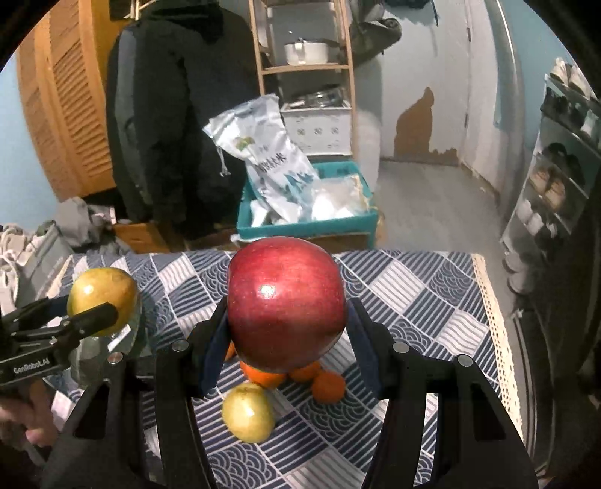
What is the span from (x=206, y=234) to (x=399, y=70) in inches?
58.24

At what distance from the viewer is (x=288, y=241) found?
0.344 feet

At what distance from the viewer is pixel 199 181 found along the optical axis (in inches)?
26.76

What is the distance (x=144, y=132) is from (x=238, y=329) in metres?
0.63

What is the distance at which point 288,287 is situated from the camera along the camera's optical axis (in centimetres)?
8.8

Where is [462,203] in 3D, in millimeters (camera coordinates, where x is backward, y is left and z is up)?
(-1081, -1013, 237)

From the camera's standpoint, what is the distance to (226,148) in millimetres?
509

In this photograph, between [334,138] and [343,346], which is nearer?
[343,346]

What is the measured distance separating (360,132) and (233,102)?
0.64 m

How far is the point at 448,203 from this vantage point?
1.09 meters

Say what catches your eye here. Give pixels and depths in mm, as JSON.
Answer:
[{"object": "teal crate", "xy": [308, 226], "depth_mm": 540}, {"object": "big glossy red apple", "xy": [286, 303], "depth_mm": 87}, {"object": "small yellow pear", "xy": [249, 412], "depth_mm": 200}]

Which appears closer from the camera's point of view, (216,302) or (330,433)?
(330,433)

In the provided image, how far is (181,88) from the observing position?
1.540ft

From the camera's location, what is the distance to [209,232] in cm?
95.3

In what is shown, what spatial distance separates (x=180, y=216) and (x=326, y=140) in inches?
20.60

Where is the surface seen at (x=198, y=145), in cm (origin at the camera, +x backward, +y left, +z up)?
(-59.5, 26.8, 28.5)

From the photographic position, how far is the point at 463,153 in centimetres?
131.0

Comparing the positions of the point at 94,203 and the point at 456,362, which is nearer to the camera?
the point at 456,362
